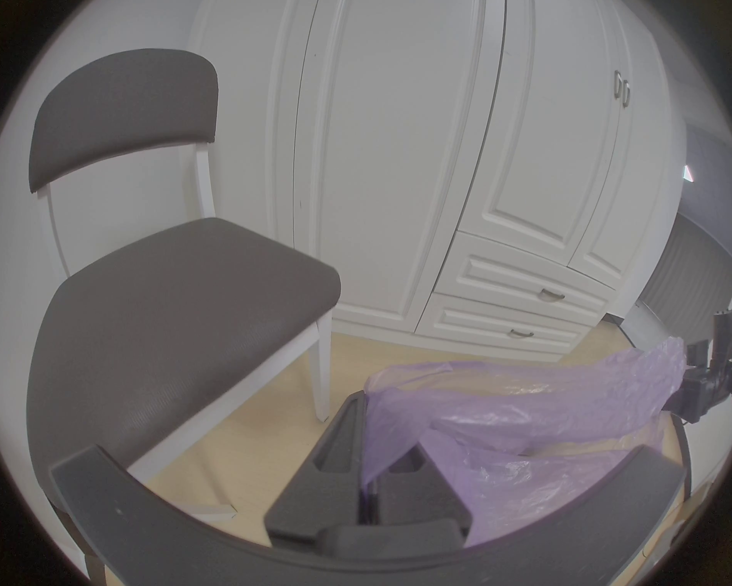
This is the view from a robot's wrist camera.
Give me the direct distance from the point at (206,206) to the point at (328,145).
A. 143 mm B. 35 mm C. 71 mm D. 290 mm
=> D. 290 mm
How far does the camera sit from the point at (191,373)?
A. 48 mm B. 95 mm
=> B. 95 mm
Which one is more distant from the lens: the point at (498,266) or the point at (328,145)?
A. the point at (328,145) B. the point at (498,266)
=> B. the point at (498,266)
Let me check the distance from the point at (191,373) to the point at (397,241).
A. 1453 mm B. 461 mm C. 819 mm D. 260 mm
=> B. 461 mm
